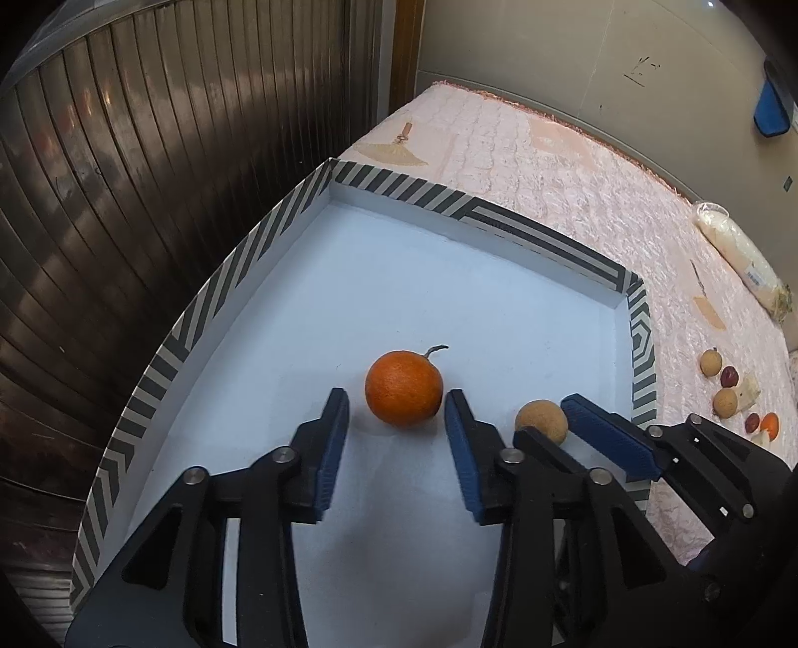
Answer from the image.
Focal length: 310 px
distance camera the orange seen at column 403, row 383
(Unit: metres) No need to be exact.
Around 0.11 metres.
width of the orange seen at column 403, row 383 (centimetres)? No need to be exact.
I'd estimate 3 centimetres.
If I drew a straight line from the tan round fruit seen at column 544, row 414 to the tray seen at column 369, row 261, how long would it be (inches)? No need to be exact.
Straight line: 5 inches.
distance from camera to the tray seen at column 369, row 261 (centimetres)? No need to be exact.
Its depth is about 18 centimetres.
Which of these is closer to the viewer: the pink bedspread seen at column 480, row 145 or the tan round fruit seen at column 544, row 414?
The nearer one is the tan round fruit.
